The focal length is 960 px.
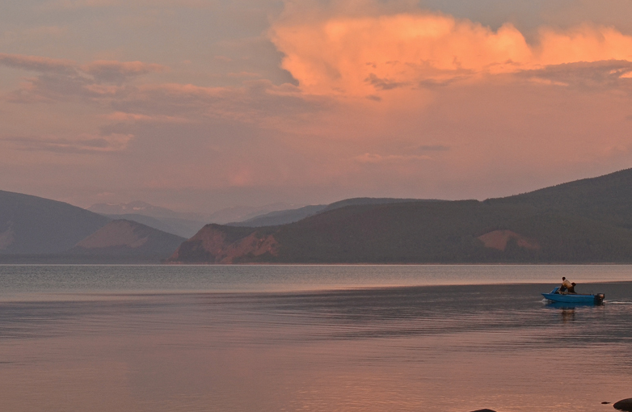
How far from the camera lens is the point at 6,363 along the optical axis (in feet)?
163

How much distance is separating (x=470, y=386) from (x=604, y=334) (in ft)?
92.6

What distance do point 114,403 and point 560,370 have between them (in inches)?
801

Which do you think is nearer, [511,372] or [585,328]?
[511,372]

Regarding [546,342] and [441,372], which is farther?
[546,342]

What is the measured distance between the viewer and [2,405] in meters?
35.6

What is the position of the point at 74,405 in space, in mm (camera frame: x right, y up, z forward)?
(-8638, -7183, 35517)

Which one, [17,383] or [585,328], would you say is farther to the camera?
[585,328]

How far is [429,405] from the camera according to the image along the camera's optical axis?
34297 millimetres

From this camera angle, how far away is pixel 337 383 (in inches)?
1600

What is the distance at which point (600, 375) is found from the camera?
42.0m

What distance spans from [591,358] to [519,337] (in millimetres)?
13355

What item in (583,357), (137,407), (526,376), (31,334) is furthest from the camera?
(31,334)

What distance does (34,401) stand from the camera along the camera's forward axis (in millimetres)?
36603

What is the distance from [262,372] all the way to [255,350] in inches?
423

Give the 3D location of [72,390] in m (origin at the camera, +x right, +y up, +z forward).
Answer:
(-9.68, -7.39, 39.40)

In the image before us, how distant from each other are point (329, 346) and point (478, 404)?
909 inches

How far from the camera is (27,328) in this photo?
74.6m

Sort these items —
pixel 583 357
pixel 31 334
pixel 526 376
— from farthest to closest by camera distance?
pixel 31 334, pixel 583 357, pixel 526 376

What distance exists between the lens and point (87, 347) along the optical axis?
5766cm

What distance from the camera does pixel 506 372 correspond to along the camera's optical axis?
1712 inches

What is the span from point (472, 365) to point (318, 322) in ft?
107

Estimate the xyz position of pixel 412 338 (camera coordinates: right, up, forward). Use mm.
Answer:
(6265, -8541, 61649)
